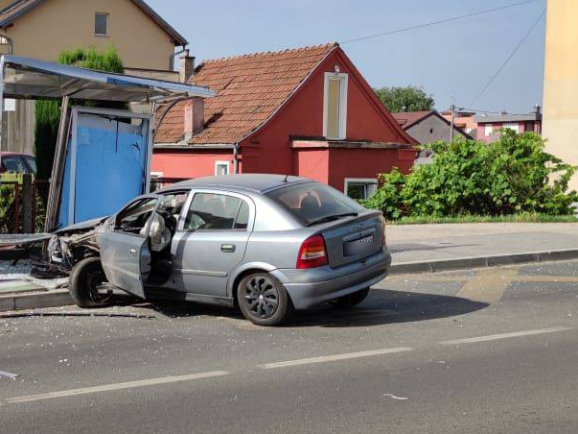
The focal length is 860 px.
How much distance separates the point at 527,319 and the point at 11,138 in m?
13.3

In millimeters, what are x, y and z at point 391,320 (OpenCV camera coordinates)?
(1051, 1079, 9324)

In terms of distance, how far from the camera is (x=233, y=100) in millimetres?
32592

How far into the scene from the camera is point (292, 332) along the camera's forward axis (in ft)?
28.5

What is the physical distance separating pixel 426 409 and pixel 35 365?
3.25 meters

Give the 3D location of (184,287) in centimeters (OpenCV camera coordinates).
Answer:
(-116, 78, 946)

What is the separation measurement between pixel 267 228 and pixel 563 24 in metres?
5.57

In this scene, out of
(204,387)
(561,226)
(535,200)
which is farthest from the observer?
(535,200)

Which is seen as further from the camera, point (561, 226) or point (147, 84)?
point (561, 226)

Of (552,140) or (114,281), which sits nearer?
(114,281)

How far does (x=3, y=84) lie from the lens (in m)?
11.0

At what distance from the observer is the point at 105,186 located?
13.2 metres

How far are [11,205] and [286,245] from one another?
20.1 feet

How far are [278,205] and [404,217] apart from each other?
50.7 feet

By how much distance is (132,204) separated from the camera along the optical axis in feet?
34.1

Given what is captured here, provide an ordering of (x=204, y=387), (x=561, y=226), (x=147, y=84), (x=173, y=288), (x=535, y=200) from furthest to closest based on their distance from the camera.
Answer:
(x=535, y=200)
(x=561, y=226)
(x=147, y=84)
(x=173, y=288)
(x=204, y=387)

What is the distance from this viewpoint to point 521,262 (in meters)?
14.4

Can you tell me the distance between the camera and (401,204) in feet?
81.2

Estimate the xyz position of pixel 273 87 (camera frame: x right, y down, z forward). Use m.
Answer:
(-0.60, -4.72, 31.74)

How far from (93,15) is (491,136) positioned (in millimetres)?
20866

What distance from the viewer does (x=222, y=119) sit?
31.7 metres

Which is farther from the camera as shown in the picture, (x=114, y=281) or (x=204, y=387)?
(x=114, y=281)

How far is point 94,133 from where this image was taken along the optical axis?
42.4ft
